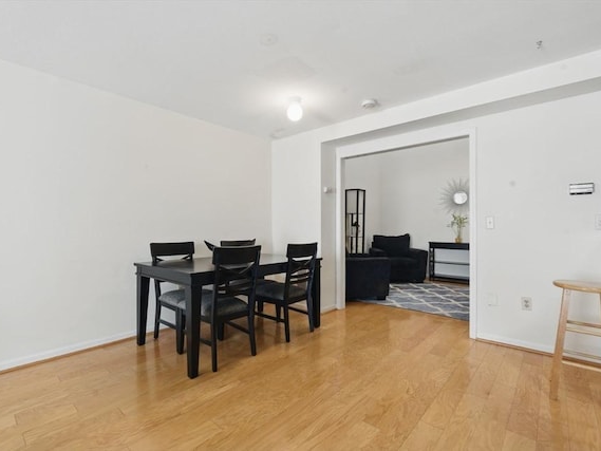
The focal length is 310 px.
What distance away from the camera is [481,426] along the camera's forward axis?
1.71 metres

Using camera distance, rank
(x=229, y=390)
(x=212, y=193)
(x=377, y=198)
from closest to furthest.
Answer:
(x=229, y=390)
(x=212, y=193)
(x=377, y=198)

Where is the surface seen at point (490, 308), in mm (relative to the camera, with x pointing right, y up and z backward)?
(1751, -771, -2943)

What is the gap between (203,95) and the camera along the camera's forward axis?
2.91 metres

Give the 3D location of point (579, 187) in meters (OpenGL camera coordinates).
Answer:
(2.18, 0.30, -2.52)

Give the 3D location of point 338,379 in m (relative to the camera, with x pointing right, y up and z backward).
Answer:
(0.26, -1.08, -2.19)

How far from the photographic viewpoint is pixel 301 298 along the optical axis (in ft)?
10.1

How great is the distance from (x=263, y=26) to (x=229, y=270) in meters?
1.69

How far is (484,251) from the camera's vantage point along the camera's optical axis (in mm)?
2967

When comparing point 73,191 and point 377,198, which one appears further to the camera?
point 377,198

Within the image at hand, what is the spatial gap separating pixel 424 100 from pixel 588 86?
3.77ft

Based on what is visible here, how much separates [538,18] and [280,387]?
9.12ft

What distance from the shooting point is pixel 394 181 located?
7150 mm

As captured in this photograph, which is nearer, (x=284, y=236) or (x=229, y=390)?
(x=229, y=390)

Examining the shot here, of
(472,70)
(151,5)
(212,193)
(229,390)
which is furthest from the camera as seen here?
(212,193)

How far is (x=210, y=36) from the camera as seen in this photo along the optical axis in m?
2.00

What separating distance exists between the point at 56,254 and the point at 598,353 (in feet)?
14.3

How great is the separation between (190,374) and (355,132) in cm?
286

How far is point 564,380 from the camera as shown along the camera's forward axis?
87.7 inches

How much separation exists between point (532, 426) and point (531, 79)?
2.38m

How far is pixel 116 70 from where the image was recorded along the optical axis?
95.3 inches

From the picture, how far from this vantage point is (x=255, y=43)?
209 cm
